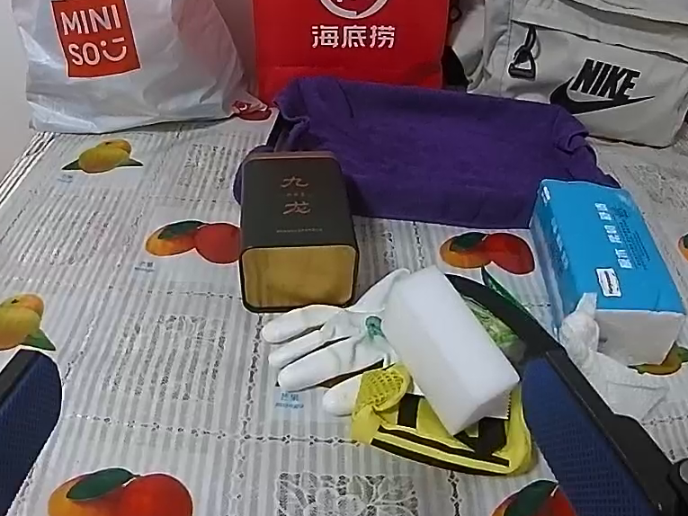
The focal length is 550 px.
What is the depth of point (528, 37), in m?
0.591
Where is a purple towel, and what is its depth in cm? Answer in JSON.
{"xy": [437, 149], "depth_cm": 57.9}
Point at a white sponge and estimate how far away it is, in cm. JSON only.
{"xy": [448, 349], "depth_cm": 25.9}
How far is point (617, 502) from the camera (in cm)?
6.6
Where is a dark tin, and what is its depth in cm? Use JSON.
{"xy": [298, 235], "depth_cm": 37.0}
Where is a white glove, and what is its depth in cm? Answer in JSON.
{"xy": [334, 342], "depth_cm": 35.2}
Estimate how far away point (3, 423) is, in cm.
8.1
